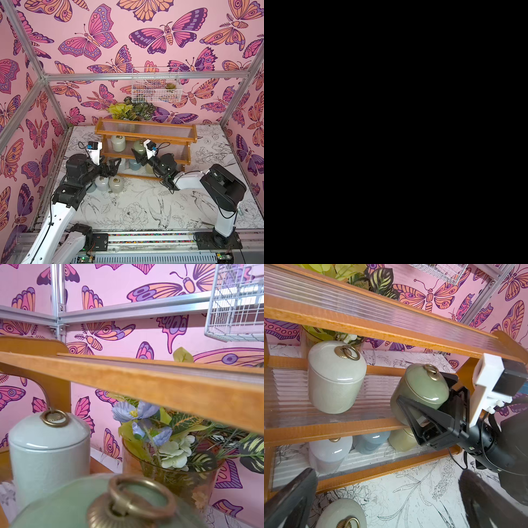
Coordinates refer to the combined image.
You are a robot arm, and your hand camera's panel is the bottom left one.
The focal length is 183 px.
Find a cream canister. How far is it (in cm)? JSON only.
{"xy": [50, 455], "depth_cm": 14.7}
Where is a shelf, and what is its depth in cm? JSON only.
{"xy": [190, 387], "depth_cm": 4.6}
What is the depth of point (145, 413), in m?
0.217
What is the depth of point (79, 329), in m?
0.610
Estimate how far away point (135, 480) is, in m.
0.071
